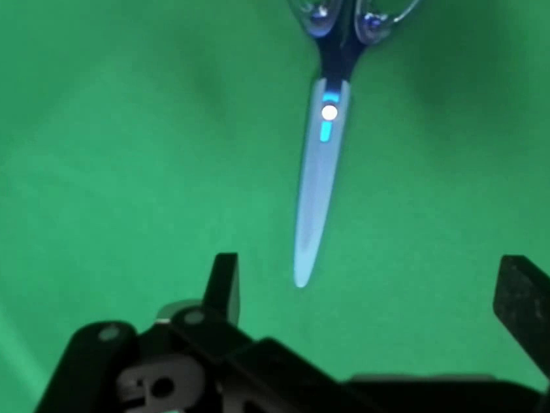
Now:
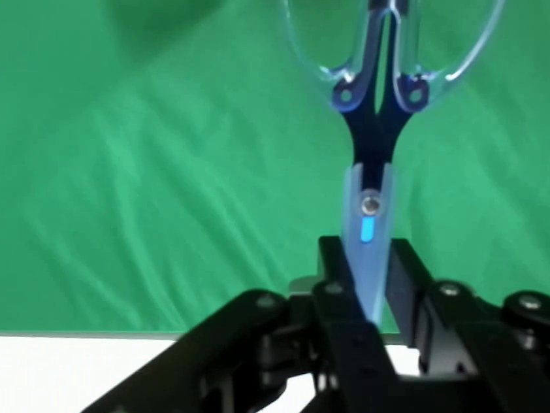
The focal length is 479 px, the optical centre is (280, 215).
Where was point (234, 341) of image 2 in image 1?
on the gripper
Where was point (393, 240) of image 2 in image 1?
on the gripper
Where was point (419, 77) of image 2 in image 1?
moved
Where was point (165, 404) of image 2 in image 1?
on the gripper
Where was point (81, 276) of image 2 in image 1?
out of view
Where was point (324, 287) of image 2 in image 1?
on the gripper
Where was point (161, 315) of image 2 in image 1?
out of view
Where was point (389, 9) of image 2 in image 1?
moved
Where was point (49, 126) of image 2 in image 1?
out of view
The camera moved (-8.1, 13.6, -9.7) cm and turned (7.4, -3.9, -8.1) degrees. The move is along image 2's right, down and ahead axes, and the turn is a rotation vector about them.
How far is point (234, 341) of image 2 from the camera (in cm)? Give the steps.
Match in image 1: it moves with the camera, so can't triangulate
Depth by eye ≈ 10.5 cm
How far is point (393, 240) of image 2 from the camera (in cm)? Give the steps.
Match in image 1: it moves with the camera, so can't triangulate
Depth by eye ≈ 16.4 cm
